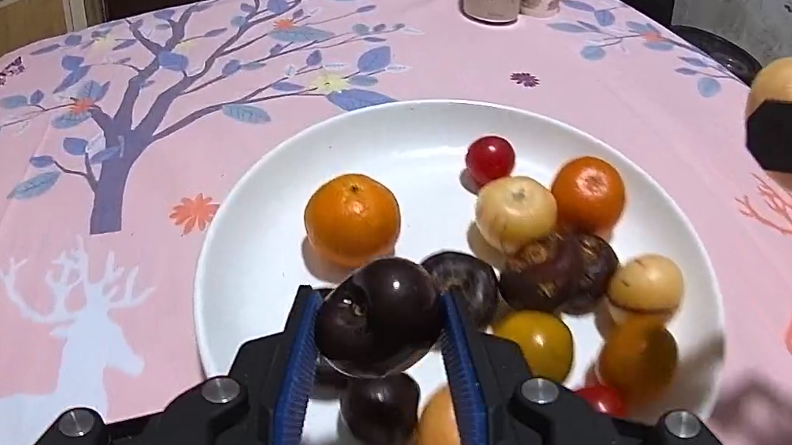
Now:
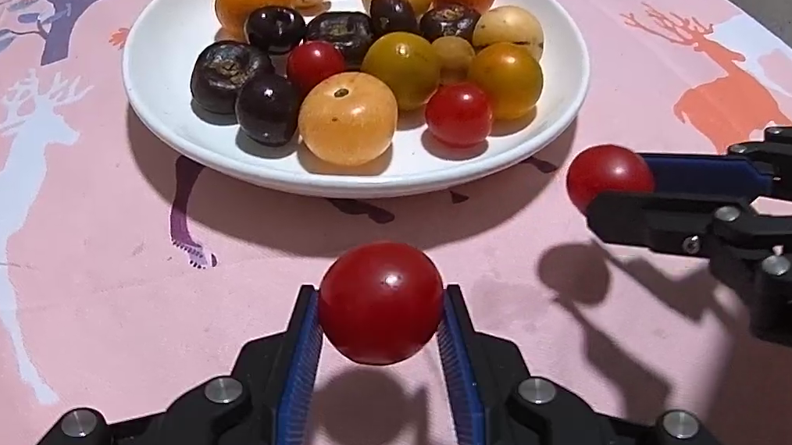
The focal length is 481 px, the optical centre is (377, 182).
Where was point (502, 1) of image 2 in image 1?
[627, 208]
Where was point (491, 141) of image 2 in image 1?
hidden
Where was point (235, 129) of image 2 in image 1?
[334, 408]
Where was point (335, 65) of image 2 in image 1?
hidden
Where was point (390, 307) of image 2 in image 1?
out of view
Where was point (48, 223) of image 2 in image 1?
out of view
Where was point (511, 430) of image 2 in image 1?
on the gripper
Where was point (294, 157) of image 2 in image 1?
out of view
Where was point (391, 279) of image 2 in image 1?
out of view
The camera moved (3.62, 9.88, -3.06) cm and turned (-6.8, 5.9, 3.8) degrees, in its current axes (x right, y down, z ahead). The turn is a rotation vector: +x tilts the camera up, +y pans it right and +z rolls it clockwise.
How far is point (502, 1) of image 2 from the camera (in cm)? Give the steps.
Same point in image 1: (627, 208)
Lens distortion: too large to triangulate
Depth ~ 30.3 cm
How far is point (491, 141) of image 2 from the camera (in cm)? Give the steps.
Same point in image 1: hidden, so can't triangulate
Depth ~ 22.2 cm
